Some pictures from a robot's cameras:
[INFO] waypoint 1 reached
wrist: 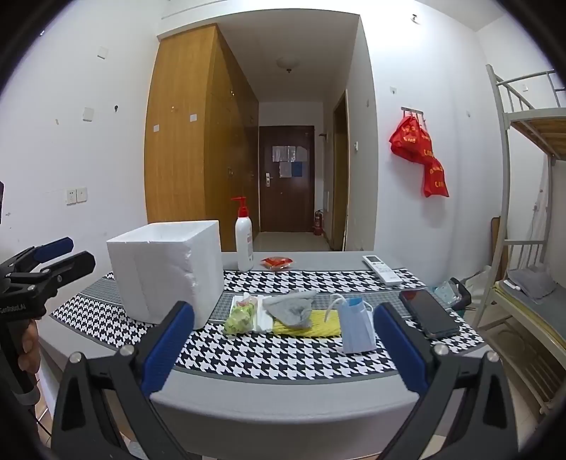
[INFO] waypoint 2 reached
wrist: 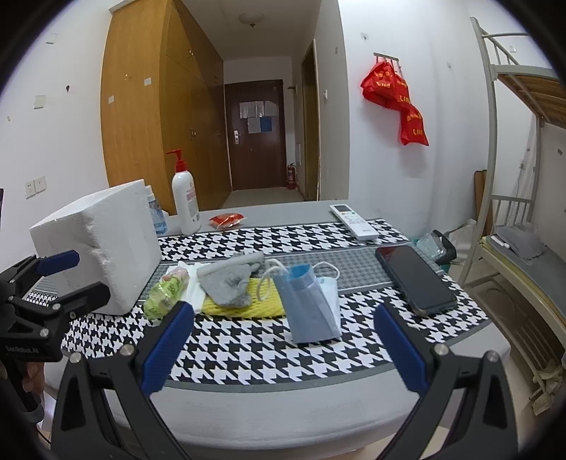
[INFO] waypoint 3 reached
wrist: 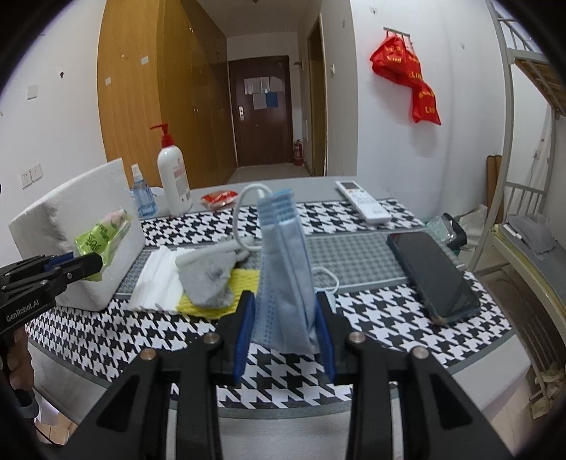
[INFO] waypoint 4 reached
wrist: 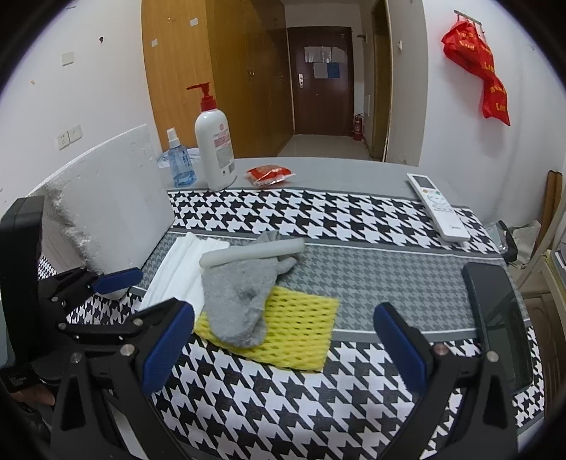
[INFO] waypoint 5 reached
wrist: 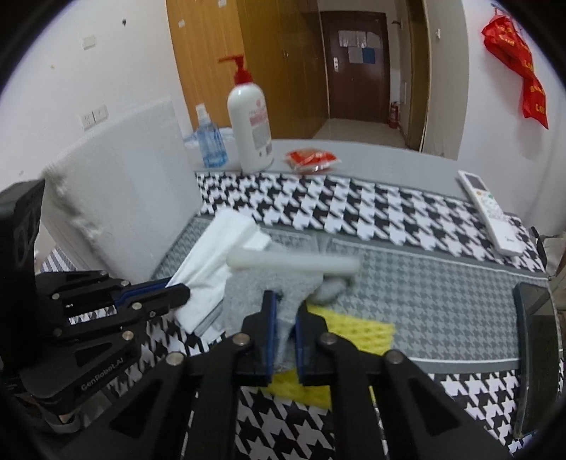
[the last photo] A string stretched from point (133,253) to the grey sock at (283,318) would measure 16.6 centimetres.
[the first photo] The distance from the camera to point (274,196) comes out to 402.3 centimetres.
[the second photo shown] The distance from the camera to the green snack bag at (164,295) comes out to 23.1 centimetres.
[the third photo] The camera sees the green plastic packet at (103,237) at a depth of 14.8 centimetres.
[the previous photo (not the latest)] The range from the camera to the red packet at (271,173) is 35.3 centimetres.
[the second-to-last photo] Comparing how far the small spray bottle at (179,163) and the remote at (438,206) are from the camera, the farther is the small spray bottle.
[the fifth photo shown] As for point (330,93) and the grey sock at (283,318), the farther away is point (330,93).
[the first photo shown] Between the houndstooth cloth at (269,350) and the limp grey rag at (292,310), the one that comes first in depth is the houndstooth cloth.
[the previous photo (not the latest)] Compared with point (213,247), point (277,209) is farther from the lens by 6.8 centimetres.
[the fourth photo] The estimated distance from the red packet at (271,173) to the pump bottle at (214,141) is 11.1 centimetres.
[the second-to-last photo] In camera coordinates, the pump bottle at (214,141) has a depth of 32.1 centimetres.
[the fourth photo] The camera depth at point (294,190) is 34.7 centimetres.
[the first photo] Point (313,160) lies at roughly 381.1 centimetres from the camera.
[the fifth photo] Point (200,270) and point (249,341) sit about 11.3 centimetres from each other.
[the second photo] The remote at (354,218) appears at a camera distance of 46.3 centimetres.
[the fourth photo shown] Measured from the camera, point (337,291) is 19.7 centimetres away.
